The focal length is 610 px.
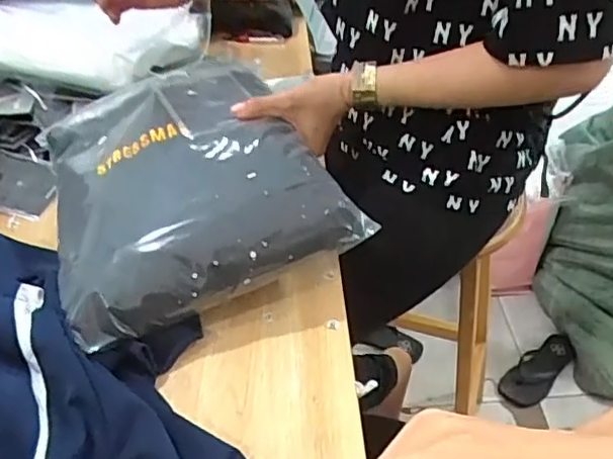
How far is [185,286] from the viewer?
19.94 inches

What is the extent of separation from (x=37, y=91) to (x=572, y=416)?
1227 mm

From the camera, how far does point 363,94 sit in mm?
599

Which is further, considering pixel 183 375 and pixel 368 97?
pixel 368 97

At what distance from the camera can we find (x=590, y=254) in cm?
141.7

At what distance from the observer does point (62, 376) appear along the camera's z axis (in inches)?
17.46

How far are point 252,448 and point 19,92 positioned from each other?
56.9 cm

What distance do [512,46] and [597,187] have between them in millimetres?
1022

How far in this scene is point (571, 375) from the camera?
1.36 m

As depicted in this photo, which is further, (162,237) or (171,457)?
(162,237)

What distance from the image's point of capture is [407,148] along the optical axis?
2.150ft

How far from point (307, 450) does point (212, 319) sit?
0.15m

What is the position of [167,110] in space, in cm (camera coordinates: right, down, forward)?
(-14.0, -12.0, 61.3)

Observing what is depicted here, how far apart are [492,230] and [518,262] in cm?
91.5

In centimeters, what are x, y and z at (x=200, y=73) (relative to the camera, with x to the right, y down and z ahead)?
(-11.8, -17.5, 68.0)

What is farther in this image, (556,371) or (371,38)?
(556,371)

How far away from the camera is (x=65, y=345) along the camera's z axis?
17.92 inches

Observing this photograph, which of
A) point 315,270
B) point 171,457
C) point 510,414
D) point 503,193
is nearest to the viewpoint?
point 171,457

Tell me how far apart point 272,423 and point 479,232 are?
0.33 meters

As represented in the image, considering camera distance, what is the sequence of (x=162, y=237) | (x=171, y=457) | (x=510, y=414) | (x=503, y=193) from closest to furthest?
(x=171, y=457)
(x=162, y=237)
(x=503, y=193)
(x=510, y=414)

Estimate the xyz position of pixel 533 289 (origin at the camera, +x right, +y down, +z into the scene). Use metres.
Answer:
(0.589, 0.156, 1.578)

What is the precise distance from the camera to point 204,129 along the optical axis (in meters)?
0.59

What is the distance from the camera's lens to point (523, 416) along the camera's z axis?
4.369 ft
